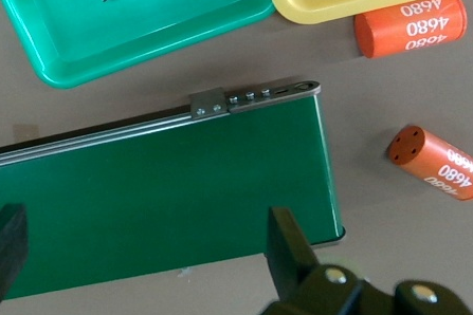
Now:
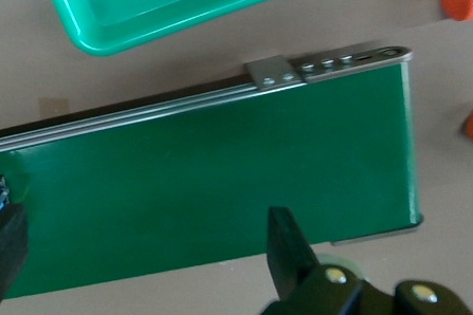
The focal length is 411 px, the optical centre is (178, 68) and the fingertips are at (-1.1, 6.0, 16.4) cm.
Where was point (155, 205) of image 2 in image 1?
[103, 220]
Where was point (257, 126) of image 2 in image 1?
[191, 150]
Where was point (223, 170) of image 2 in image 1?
[163, 189]
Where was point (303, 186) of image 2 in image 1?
[237, 203]
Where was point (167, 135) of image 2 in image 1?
[108, 160]
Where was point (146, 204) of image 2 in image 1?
[94, 220]
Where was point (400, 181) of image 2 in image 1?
[323, 199]
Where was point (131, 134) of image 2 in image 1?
[75, 159]
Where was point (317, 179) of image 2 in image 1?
[249, 197]
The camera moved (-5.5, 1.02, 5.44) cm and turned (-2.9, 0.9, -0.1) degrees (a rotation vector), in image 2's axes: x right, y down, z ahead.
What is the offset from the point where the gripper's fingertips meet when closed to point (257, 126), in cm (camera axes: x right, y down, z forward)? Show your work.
In image 1: (191, 150)
Lens distortion: small
With the camera's turn undone = (191, 150) rotated by (2.9, -0.9, 0.1) degrees = (184, 129)
Disparity in x = 184 - 257 = -73 px
Pixels from centre = 184 - 178 = 6 px
Depth = (focal length * move right - pixels from centre * move ahead) / disparity = (411 * (-5.5) - 6 * 5.44) / (-73) = (-2260.5 - 32.64) / (-73) = -2293.14 / (-73) = 31.4 cm
Right of the camera = (x - centre x) * depth / focal length = (257 - 178) * 31.4 / 411 = 6.0 cm
Down from the camera = (y - centre y) * depth / focal length = (126 - 68) * 31.4 / 411 = 4.4 cm
Offset = (right, down, depth) - fingertips = (6.0, 4.4, 31.4) - (-1.1, 6.0, 16.4) = (7.1, -1.6, 15.0) cm
Between the fingers? no
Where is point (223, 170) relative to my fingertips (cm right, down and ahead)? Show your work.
In image 1: (163, 189)
Lens distortion: small
With the camera's turn undone = (163, 189) rotated by (2.9, -0.9, 0.1) degrees = (157, 167)
Disparity in x = 157 - 223 = -66 px
Pixels from centre = 157 - 178 = -21 px
Depth = (focal length * move right - pixels from centre * move ahead) / disparity = (411 * (-5.5) - (-21) * 5.44) / (-66) = (-2260.5 - (-114.24)) / (-66) = -2146.26 / (-66) = 32.5 cm
Right of the camera = (x - centre x) * depth / focal length = (223 - 178) * 32.5 / 411 = 3.6 cm
Down from the camera = (y - centre y) * depth / focal length = (170 - 68) * 32.5 / 411 = 8.1 cm
Offset = (right, down, depth) - fingertips = (3.6, 8.1, 32.5) - (-1.1, 6.0, 16.4) = (4.7, 2.1, 16.1) cm
Between the fingers? no
